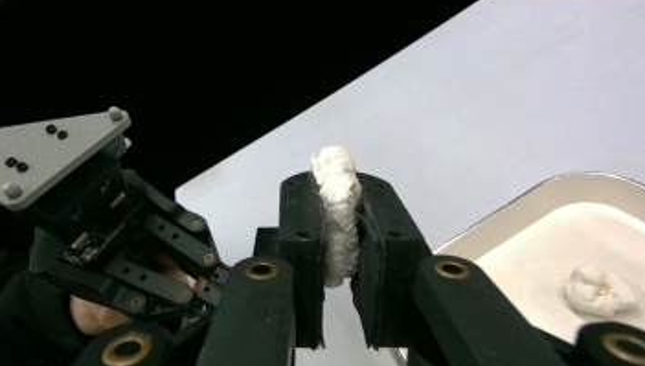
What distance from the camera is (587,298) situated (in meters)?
0.19

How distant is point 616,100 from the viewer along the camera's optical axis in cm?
29.3

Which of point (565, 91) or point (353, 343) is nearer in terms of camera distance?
point (353, 343)

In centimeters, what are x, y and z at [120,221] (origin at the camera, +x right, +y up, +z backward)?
(-10.7, -2.0, -20.4)

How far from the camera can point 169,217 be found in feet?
0.69

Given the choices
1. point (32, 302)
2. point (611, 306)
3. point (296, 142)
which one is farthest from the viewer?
point (296, 142)

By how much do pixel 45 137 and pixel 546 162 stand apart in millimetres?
294

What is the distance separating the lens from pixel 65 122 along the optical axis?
0.17 metres

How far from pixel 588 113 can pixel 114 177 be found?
31.4 cm

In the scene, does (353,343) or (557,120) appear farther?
(557,120)

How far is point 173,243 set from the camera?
7.97 inches

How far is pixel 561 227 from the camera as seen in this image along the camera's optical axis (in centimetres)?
23.4

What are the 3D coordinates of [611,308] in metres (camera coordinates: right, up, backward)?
(0.126, -0.055, -0.183)

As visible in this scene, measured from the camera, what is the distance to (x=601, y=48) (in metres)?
0.35

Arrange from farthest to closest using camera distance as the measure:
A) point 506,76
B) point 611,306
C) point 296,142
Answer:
point 296,142, point 506,76, point 611,306

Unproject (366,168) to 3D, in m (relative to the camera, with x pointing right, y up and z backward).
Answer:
(0.039, 0.013, -0.368)

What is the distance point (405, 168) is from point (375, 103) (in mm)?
139

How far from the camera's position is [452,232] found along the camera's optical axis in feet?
0.88

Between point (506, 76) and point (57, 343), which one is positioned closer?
point (57, 343)

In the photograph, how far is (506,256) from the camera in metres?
0.23

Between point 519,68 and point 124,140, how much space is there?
34.8 centimetres

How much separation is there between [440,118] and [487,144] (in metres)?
0.07

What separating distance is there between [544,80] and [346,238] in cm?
33.1
